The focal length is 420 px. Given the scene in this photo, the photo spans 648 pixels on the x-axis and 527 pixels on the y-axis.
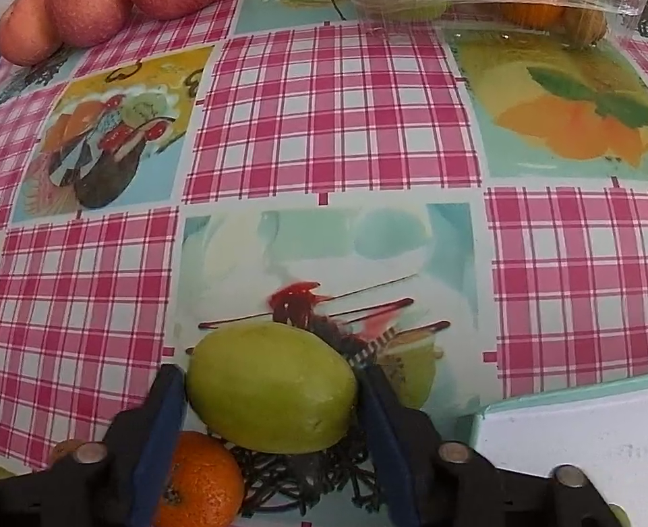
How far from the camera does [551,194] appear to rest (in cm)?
14.3

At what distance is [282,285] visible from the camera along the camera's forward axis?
0.491 feet

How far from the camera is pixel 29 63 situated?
0.858 ft

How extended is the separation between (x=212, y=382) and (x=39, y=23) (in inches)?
12.98

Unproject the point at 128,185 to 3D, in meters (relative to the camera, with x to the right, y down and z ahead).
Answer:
(-0.092, -0.038, 0.179)

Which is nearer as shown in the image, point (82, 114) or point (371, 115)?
point (371, 115)

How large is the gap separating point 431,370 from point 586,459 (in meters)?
0.066

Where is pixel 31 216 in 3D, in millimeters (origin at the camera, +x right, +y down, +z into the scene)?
(-161, -27, 187)

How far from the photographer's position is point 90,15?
223 millimetres

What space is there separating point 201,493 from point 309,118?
0.152 metres

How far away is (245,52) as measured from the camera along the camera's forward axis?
20.6cm

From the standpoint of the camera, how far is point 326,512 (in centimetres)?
11.8

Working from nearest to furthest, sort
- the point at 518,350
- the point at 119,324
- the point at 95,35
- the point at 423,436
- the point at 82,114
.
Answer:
the point at 423,436 < the point at 518,350 < the point at 119,324 < the point at 82,114 < the point at 95,35

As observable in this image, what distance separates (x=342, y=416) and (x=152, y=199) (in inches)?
5.00

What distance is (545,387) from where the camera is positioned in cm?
12.3

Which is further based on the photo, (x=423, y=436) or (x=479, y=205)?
(x=479, y=205)

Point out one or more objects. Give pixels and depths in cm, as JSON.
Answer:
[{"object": "patterned tablecloth", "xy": [336, 108], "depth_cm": 17.4}, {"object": "orange", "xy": [202, 486], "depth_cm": 10.3}, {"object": "green fruit", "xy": [273, 386], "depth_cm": 10.3}]

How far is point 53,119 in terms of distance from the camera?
216 mm
